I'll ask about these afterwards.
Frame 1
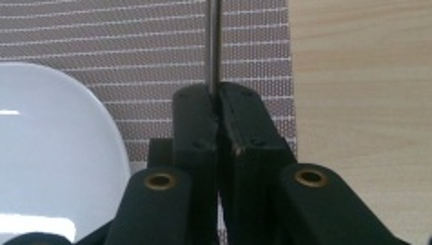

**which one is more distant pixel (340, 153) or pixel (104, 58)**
pixel (104, 58)

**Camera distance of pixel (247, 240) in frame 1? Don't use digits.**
eight centimetres

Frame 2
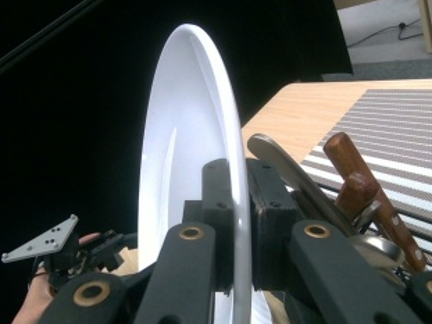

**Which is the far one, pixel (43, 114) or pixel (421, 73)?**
pixel (421, 73)

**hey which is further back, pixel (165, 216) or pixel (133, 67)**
pixel (133, 67)

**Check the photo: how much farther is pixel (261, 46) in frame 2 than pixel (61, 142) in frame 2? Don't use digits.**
forty-one centimetres

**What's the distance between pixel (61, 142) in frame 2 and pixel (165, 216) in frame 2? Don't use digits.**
one hundred seven centimetres

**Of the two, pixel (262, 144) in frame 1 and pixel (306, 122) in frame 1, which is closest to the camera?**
pixel (262, 144) in frame 1

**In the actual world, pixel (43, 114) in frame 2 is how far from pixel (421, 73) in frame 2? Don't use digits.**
one hundred seventy centimetres

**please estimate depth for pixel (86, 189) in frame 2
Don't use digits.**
one hundred twenty-three centimetres

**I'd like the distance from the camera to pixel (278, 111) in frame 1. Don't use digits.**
twenty-two centimetres

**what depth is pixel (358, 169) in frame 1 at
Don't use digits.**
twenty centimetres

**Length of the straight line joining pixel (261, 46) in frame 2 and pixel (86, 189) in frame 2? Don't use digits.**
one hundred ten centimetres

